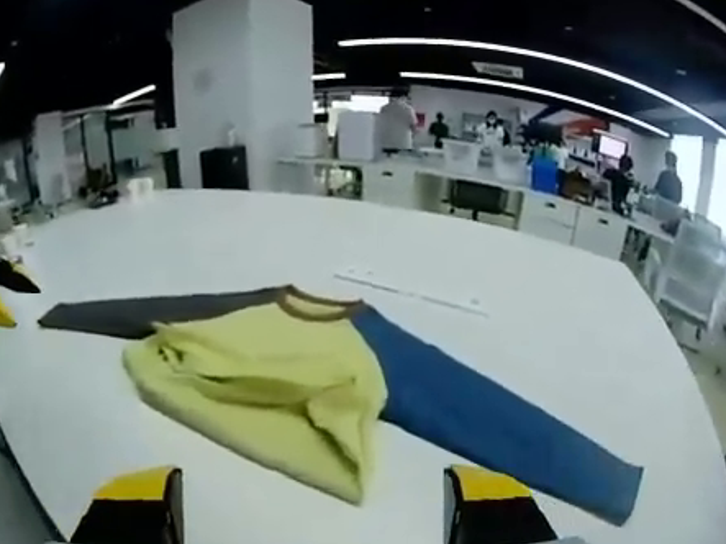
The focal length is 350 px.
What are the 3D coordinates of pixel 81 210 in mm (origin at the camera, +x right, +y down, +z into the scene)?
(-1393, -376, 1318)

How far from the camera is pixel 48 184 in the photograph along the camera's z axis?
382.1 cm

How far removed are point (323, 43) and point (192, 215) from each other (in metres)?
5.103

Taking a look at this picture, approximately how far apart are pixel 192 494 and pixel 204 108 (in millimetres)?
3385

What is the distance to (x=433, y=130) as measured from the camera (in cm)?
590.0

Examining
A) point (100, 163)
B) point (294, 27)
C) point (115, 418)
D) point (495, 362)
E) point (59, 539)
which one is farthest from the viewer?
point (100, 163)

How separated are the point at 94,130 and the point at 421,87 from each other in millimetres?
6053

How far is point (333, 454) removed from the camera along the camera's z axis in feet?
0.911

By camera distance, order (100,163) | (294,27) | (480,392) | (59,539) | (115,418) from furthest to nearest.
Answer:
(100,163) → (294,27) → (480,392) → (115,418) → (59,539)

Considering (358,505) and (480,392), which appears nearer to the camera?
(358,505)

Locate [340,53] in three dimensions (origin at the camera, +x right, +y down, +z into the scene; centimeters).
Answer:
(-25.1, -394.8, 533.7)

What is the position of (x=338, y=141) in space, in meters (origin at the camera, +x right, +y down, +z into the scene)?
(-0.164, -1.018, 2.571)

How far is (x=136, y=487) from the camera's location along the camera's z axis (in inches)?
2.71

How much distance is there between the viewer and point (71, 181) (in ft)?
13.723

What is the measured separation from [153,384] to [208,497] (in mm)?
156

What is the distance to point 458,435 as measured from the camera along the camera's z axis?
1.015 feet

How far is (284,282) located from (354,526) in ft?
1.469

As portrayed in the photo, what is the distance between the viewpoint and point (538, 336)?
49.0 cm

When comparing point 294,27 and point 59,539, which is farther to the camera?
point 294,27

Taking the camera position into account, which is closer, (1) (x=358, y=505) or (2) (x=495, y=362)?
(1) (x=358, y=505)

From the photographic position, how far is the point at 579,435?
30.6 cm

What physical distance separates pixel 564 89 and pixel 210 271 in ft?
22.656

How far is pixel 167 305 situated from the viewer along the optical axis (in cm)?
50.2
